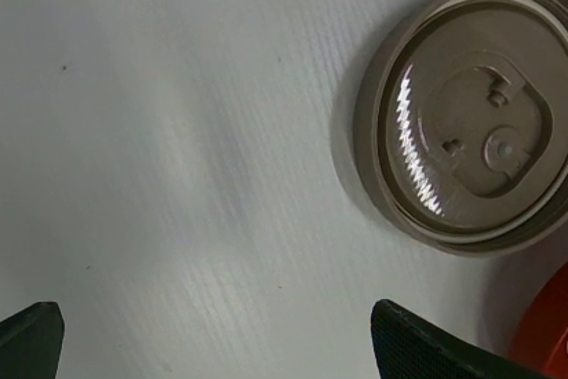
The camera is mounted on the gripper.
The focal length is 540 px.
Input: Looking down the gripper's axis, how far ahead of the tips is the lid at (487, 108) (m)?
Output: 0.116 metres ahead.
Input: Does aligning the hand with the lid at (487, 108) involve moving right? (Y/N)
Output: Y
